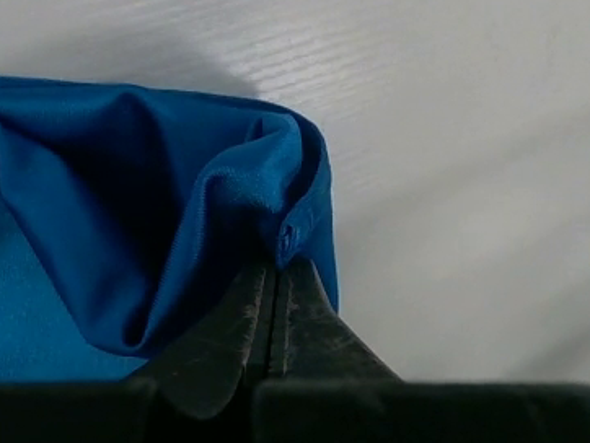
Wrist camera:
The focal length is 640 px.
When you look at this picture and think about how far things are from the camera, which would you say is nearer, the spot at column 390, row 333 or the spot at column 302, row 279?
the spot at column 302, row 279
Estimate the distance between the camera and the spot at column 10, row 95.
15.2 centimetres
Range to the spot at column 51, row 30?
15.2 centimetres
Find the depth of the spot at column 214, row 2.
16.6 centimetres
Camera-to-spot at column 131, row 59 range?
16.3 centimetres
